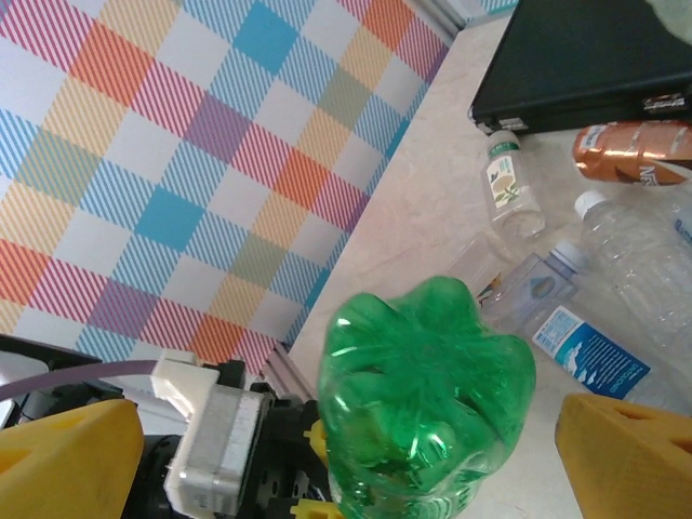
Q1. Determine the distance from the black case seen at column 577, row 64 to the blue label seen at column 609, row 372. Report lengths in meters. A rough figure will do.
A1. approx. 0.33 meters

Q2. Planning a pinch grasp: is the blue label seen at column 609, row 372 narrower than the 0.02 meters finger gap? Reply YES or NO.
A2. NO

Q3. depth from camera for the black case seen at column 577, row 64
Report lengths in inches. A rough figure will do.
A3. approx. 18 inches

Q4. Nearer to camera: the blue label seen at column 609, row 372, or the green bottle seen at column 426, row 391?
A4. the green bottle

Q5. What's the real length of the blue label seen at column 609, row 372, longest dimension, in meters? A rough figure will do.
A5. approx. 0.09 meters

